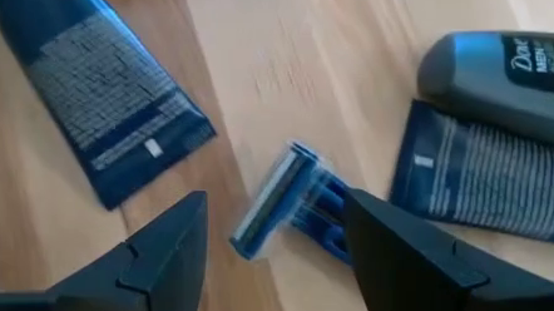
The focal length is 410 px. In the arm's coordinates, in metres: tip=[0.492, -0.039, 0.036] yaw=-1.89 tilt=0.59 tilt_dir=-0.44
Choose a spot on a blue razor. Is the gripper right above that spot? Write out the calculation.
Blue razor: at (287, 211)
Where the gripper would land: (269, 207)
Error right in the picture ~ 0.006 m
Error up in the picture ~ -0.001 m
Picture right, in the arm's axes = (cos(yaw), sin(yaw)) = (cos(-1.89), sin(-1.89)) = (-0.314, -0.949)
Picture up, in the arm's axes = (-sin(yaw), cos(yaw)) = (0.949, -0.314)
Move = error right * picture right + error up * picture up = 0.006 * (-0.314, -0.949) + (-0.001) * (0.949, -0.314) = (-0.003, -0.005) m
New position = tip + move = (0.492, -0.039) + (-0.003, -0.005) = (0.489, -0.044) m
Length of the move = sqrt((-0.003)**2 + (-0.005)**2) = 0.006 m
Lined up (within 0.02 m)? 0.006 < 0.02, so yes
